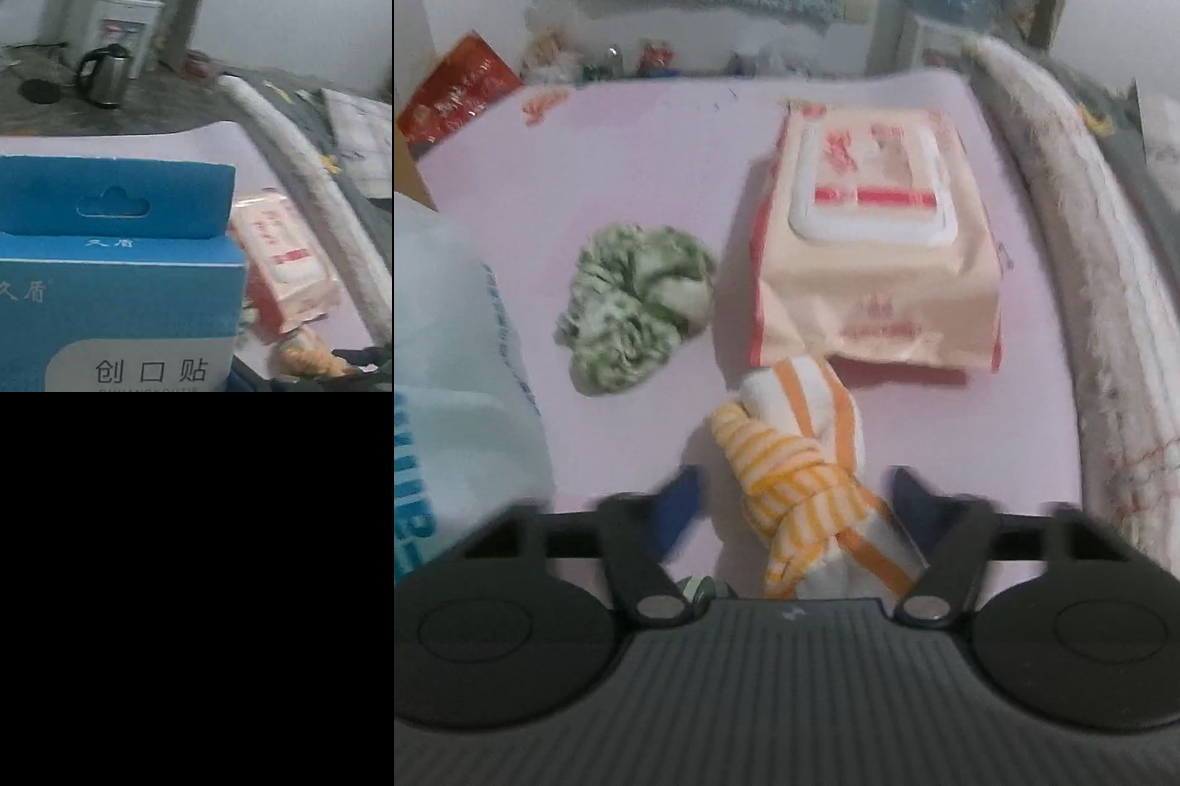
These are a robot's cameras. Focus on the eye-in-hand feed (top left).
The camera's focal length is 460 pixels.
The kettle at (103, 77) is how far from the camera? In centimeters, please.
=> 156.5
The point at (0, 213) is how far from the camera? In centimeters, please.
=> 10.6
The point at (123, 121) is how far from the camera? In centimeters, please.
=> 159.7
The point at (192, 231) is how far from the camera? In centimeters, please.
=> 11.9
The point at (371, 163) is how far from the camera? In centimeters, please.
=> 79.8
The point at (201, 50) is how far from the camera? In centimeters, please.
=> 211.7
